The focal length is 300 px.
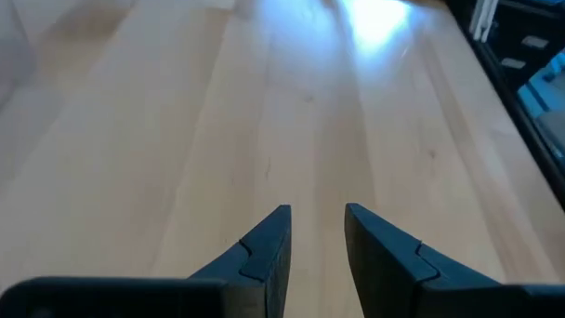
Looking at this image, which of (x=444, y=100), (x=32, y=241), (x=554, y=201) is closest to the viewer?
(x=32, y=241)

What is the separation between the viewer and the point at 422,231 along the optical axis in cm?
21.9

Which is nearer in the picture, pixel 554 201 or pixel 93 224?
pixel 93 224

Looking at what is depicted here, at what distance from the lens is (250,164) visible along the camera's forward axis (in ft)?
0.72

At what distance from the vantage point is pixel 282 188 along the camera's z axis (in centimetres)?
21.4

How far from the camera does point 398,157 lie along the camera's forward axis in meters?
0.26

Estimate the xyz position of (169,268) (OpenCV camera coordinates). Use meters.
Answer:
(-0.064, 0.062, 0.170)

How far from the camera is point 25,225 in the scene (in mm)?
168

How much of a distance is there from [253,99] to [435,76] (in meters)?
0.23

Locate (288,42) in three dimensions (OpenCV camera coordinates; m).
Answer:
(0.006, -0.125, 0.324)

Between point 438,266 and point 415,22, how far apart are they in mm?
449

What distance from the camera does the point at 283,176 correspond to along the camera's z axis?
0.723 feet

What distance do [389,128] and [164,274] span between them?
0.22m

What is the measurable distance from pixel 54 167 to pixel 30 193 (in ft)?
0.07

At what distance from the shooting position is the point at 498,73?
0.38m

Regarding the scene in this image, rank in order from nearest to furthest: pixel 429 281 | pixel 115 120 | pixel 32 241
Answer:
pixel 429 281 < pixel 32 241 < pixel 115 120

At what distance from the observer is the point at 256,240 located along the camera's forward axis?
0.243ft

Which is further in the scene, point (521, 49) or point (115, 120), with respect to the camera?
point (521, 49)

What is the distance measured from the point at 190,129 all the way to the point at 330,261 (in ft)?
0.45

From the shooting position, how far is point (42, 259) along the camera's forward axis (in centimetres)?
16.1

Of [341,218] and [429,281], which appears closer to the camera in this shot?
[429,281]

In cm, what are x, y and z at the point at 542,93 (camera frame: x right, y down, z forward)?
(177.2, -44.7, 204.7)

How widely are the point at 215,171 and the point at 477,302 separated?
0.611 feet
